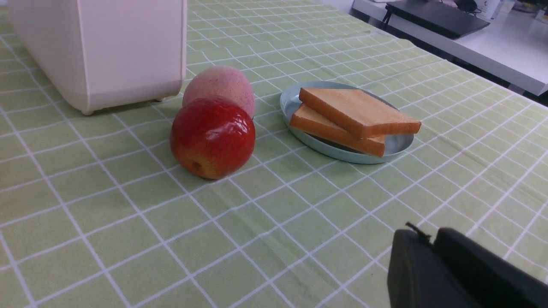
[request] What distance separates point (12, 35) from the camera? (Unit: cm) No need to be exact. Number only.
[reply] 52
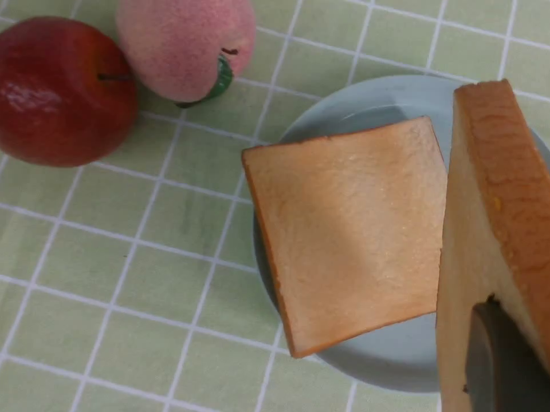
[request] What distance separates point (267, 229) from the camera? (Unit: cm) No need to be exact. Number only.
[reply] 28
